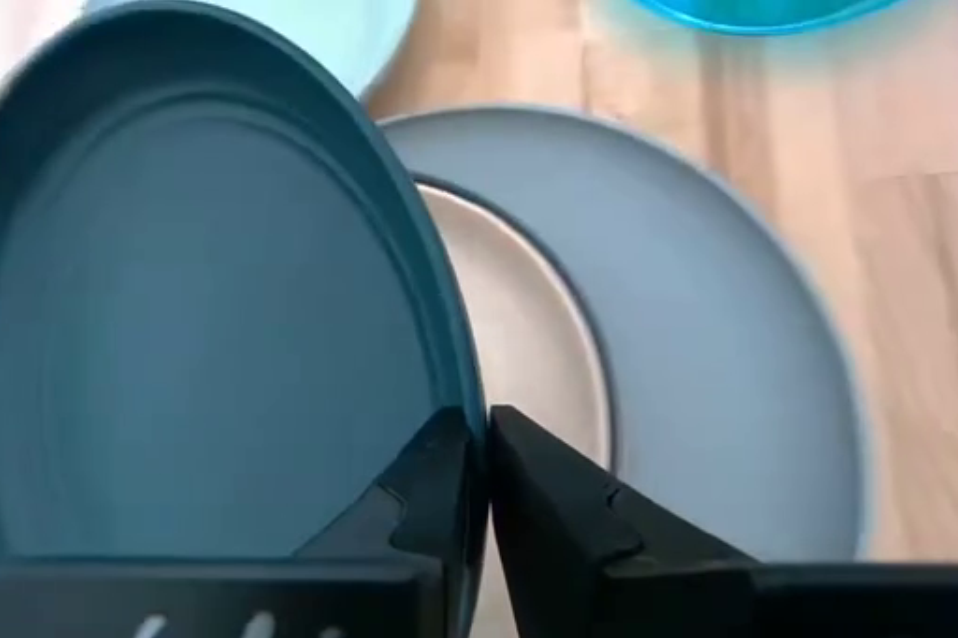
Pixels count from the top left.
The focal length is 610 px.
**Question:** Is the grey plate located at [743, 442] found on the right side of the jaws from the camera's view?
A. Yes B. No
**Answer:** A

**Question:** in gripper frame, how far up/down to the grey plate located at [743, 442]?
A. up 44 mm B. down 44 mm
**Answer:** B

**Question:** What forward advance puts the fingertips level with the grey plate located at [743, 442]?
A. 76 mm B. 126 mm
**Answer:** A

